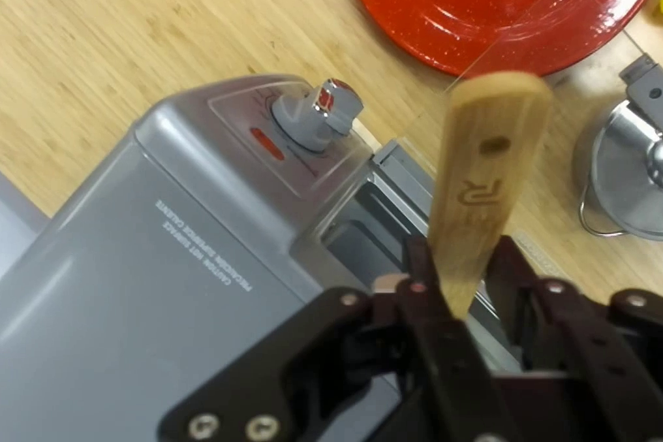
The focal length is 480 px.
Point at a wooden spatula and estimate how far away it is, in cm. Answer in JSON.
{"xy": [498, 108], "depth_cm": 11.9}
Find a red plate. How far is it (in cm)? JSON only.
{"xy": [556, 13], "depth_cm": 39.0}
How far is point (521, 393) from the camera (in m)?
0.091
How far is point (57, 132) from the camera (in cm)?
44.5
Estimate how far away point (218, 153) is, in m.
0.194
